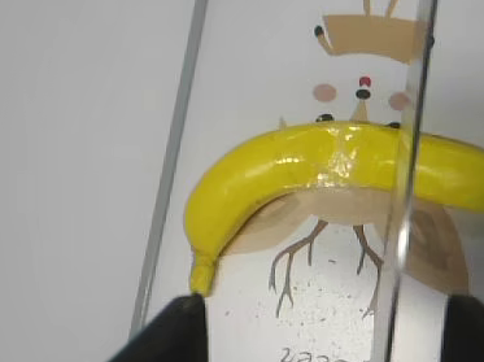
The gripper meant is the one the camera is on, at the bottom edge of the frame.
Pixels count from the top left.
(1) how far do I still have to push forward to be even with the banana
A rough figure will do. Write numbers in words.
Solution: Twenty centimetres
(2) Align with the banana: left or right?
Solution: Left
